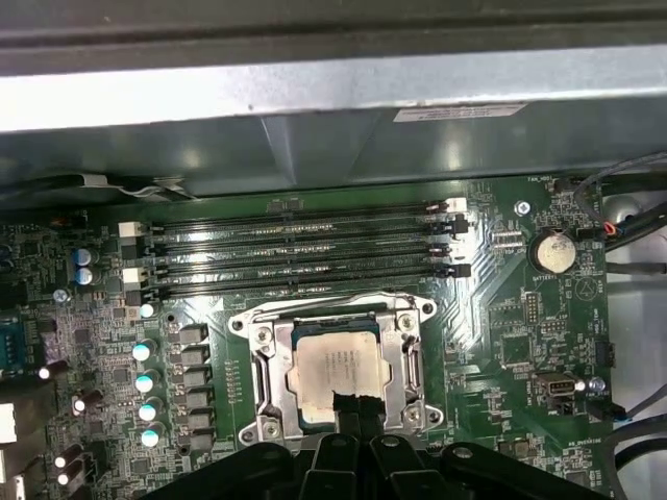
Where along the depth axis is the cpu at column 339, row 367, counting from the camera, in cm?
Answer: 20.0 centimetres
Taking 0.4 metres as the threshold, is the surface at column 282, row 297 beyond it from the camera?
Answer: nope
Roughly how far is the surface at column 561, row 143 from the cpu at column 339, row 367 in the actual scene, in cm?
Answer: 13.3 centimetres
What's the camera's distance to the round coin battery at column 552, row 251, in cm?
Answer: 20.6 centimetres
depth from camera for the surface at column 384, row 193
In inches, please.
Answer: 8.0 inches
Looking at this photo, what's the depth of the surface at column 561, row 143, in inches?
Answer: 5.5 inches
